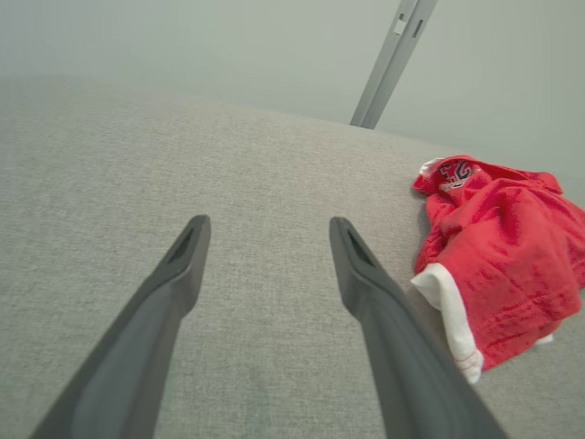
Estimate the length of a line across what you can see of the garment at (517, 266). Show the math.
True span ≈ 16.2 cm
Endpoints: (456, 155), (553, 332)
Span in the image = √((553 − 456)² + (332 − 155)²) = 202 px
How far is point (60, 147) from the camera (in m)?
0.261
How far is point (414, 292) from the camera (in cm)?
21.5
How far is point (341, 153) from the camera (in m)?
0.350
